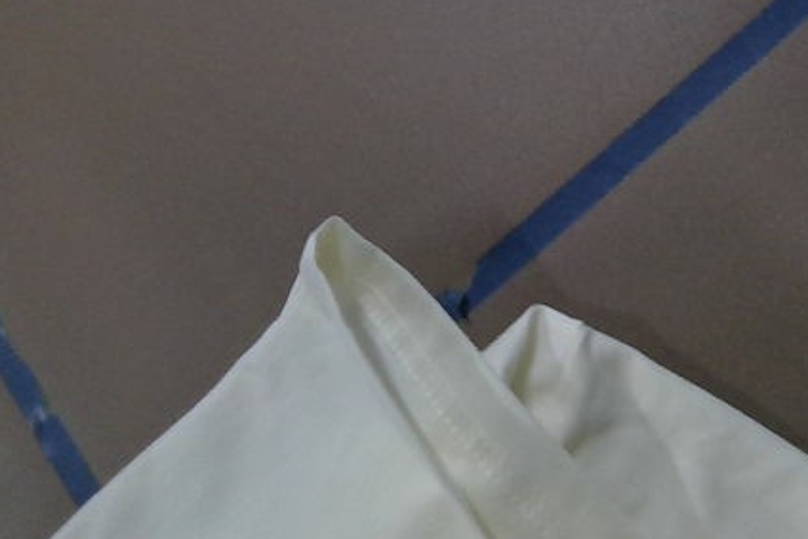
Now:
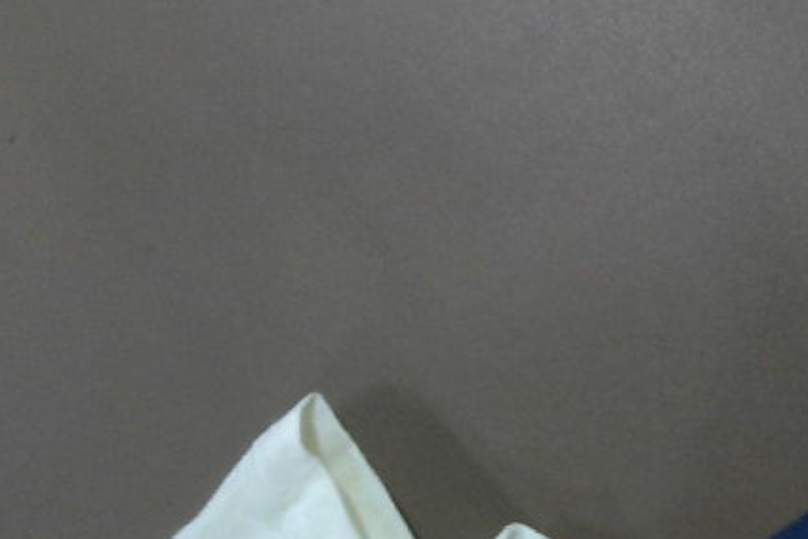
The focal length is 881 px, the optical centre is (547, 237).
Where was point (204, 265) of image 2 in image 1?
[164, 61]
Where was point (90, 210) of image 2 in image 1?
[81, 34]
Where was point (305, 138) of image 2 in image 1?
out of view
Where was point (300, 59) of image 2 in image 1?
out of view
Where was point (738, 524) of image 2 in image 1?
[544, 181]
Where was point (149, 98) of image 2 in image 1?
out of view
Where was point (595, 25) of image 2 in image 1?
out of view
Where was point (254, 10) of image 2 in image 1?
out of view
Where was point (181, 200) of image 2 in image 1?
[145, 18]
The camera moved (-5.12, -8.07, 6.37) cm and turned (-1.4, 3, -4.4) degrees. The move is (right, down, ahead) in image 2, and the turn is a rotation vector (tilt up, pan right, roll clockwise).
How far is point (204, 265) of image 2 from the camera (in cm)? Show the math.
In image 1: (164, 61)
Lens distortion: small
Without the rotation = (164, 61) rotated by (1.4, -3, 4.4) degrees = (122, 2)
Disparity in y = 2 - 265 = -263 px
Pixels from centre = 2 - 237 = -235 px
Depth = (focal length * move down - pixels from centre * move ahead) / disparity = (881 * (-8.07) - (-235) * 6.37) / (-263) = (-7109.67 - (-1496.95)) / (-263) = -5612.72 / (-263) = 21.3 cm
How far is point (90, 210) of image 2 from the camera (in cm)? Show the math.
In image 1: (81, 34)
Lens distortion: small
Without the rotation = (81, 34) rotated by (1.4, -3, 4.4) degrees = (36, -33)
Disparity in y = -33 - 210 = -243 px
Pixels from centre = -33 - 237 = -270 px
Depth = (focal length * move down - pixels from centre * move ahead) / disparity = (881 * (-8.07) - (-270) * 6.37) / (-243) = (-7109.67 - (-1719.9)) / (-243) = -5389.77 / (-243) = 22.2 cm
